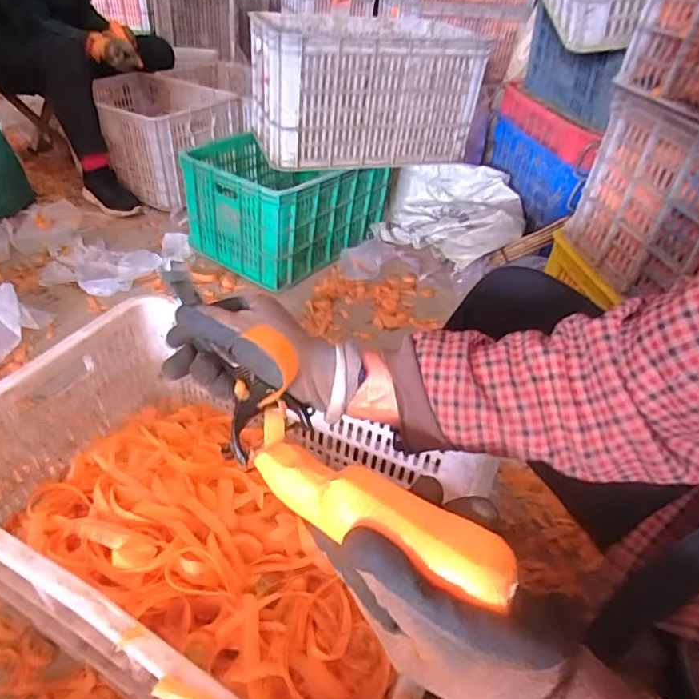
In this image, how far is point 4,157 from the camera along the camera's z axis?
50.95 inches

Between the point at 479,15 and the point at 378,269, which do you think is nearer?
the point at 378,269

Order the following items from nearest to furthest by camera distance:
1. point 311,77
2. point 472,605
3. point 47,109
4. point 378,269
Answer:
1. point 472,605
2. point 311,77
3. point 378,269
4. point 47,109

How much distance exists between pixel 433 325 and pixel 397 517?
0.927 metres

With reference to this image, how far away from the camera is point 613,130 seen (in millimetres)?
791

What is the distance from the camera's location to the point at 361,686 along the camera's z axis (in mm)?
473

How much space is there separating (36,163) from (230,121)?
71.9cm

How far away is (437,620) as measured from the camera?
0.249 metres

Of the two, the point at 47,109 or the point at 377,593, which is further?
the point at 47,109

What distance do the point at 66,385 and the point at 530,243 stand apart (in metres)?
1.073

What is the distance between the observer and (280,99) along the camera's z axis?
1030 mm

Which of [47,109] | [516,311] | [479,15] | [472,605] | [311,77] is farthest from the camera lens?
[479,15]

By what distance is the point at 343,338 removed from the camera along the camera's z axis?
111.4cm

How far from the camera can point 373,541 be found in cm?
27.7

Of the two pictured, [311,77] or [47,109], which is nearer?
[311,77]

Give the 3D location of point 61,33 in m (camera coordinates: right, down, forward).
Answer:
(-0.832, -0.916, 1.334)

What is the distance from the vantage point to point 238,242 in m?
1.180

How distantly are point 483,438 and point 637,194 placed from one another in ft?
1.969

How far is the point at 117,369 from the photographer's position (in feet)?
2.279

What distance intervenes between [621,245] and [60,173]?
1.679 m

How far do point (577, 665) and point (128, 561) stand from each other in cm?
38.6

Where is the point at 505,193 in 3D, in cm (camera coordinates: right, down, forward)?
(44.7, -45.3, 144.6)

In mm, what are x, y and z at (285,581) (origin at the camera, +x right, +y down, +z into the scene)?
(-68, 237, 530)
